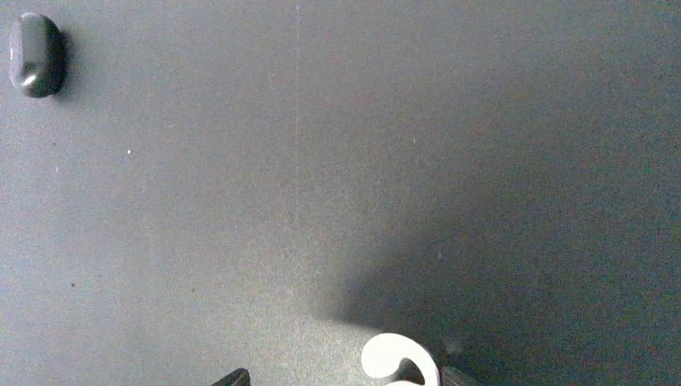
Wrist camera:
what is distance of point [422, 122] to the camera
4.8 inches
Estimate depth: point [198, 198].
6.9 inches
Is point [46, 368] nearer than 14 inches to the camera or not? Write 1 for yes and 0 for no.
1
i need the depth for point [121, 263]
7.9 inches
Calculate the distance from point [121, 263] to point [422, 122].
7.3 inches
